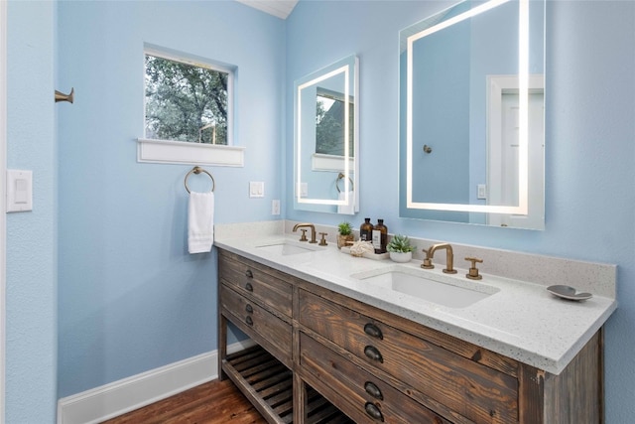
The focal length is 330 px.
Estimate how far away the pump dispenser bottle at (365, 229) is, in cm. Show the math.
Opposite edges: (367, 217), (365, 241)
Actual size ≈ 12.0 cm
Apparent size = √((367 - 365)² + (241 - 217)²) = 24 px
Depth = focal length × actual size / apparent size = 330 × 12.0 / 24 = 165.0 cm
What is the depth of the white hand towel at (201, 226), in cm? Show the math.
Opposite edges: (201, 192), (199, 253)
Actual size ≈ 35.9 cm
Apparent size = √((201 - 199)² + (253 - 192)²) = 61 px
Depth = focal length × actual size / apparent size = 330 × 35.9 / 61 = 194.2 cm
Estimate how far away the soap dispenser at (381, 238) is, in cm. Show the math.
Opposite edges: (380, 218), (380, 254)
Actual size ≈ 17.0 cm
Apparent size = 254 - 218 = 36 px
Depth = focal length × actual size / apparent size = 330 × 17.0 / 36 = 155.8 cm
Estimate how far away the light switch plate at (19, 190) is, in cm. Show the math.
Opposite edges: (19, 169), (19, 212)
Actual size ≈ 11.6 cm
Apparent size = 212 - 169 = 43 px
Depth = focal length × actual size / apparent size = 330 × 11.6 / 43 = 89.0 cm
